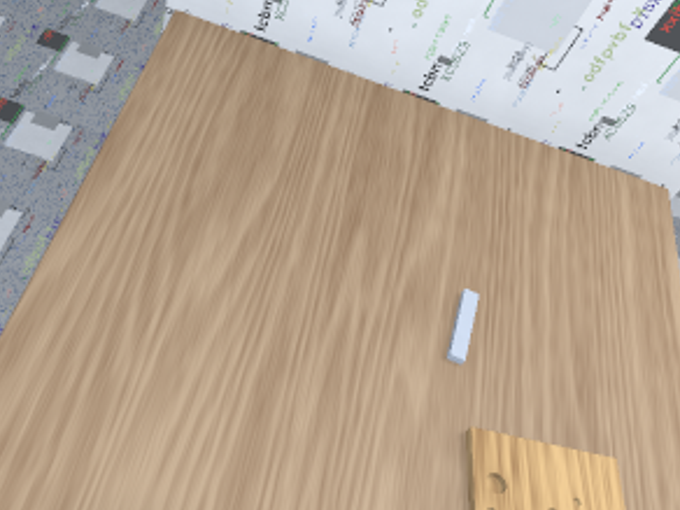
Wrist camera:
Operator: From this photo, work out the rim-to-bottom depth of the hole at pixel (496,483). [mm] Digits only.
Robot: 7
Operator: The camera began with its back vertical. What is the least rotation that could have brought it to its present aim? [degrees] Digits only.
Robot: 48
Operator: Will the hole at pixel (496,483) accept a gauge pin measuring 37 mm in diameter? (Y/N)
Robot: N
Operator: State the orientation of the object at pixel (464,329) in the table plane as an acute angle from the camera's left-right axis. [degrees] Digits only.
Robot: 74
